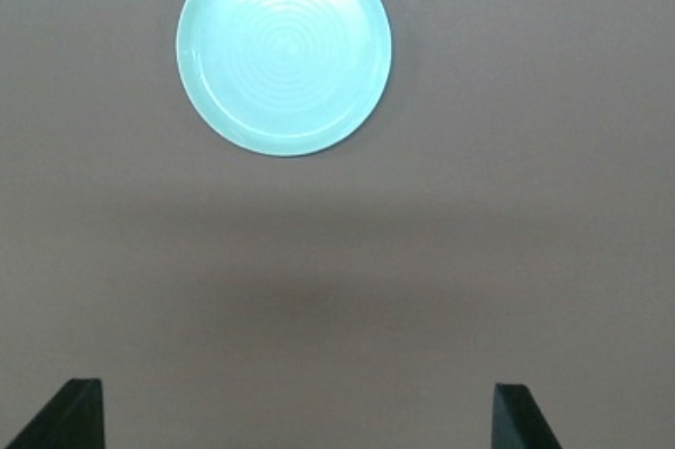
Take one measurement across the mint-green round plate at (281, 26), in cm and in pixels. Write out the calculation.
Real size ≈ 18.6 cm
Edge pixels: (177, 47), (390, 47)
Size in the image = 390 - 177 = 213 px
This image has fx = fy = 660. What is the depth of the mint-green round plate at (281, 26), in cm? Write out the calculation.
Depth = focal length · real size / size in the image = 660 · 18.6 / 213 = 57.6 cm
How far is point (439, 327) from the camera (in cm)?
61.5
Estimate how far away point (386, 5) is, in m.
0.579
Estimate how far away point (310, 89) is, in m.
0.587
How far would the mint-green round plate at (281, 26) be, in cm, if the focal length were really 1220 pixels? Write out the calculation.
Depth = focal length · real size / size in the image = 1220 · 18.6 / 213 = 106.5 cm
